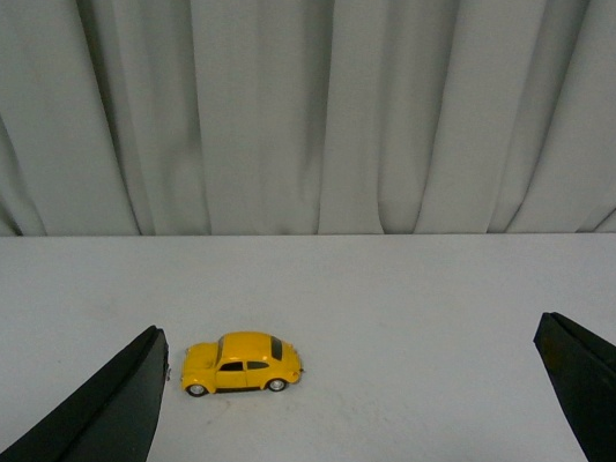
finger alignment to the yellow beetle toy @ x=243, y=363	50 mm left, 211 mm down
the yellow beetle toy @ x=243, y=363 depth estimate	369 mm
